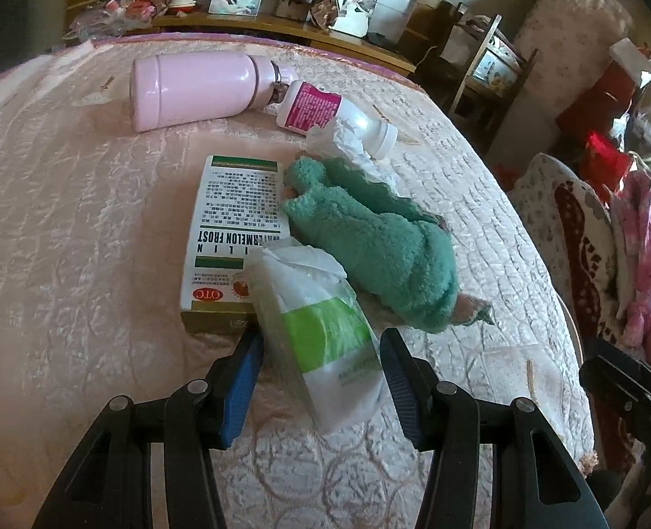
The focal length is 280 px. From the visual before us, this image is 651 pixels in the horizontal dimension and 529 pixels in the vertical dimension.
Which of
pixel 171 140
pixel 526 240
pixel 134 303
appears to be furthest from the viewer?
pixel 526 240

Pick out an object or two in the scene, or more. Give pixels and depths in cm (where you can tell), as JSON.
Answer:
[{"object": "pink quilted mattress", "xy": [76, 243]}, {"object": "pink flask", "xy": [189, 90], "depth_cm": 16.9}, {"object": "magenta label", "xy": [325, 107], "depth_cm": 21.1}, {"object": "crumpled tissue", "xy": [348, 144], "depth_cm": 15.2}, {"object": "green fuzzy sock", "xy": [380, 253], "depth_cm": 12.8}, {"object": "medicine box", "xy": [230, 225], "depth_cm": 12.8}]

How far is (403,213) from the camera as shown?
0.144m

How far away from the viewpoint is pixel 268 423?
109mm

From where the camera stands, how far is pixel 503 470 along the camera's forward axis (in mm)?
49

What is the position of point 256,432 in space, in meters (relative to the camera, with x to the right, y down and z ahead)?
(-0.030, 0.074, 0.105)

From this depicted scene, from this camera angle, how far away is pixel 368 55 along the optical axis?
1056 mm

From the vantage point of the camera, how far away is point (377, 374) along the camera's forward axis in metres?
0.109

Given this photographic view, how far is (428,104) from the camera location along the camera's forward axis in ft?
1.602

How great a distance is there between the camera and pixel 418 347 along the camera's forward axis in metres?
0.156

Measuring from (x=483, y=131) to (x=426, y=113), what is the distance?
1103 mm

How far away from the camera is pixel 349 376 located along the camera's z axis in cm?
10.1

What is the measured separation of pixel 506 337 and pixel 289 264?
0.186m

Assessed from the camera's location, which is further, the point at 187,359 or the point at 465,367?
the point at 465,367

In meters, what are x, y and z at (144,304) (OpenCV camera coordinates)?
(-0.091, 0.020, 0.119)

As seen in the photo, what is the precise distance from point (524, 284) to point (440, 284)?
18.3 cm

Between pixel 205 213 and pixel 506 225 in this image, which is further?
pixel 506 225

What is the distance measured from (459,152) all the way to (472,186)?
0.314 feet
